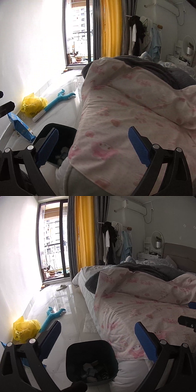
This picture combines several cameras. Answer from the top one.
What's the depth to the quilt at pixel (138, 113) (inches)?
roughly 12.7 in
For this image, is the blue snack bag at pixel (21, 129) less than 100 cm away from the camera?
yes
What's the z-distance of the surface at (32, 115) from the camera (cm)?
roughly 83.4 cm
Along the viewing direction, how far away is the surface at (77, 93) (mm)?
roughly 1266 mm
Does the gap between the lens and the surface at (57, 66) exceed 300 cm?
no
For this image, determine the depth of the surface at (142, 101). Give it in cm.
roughly 36.6 cm
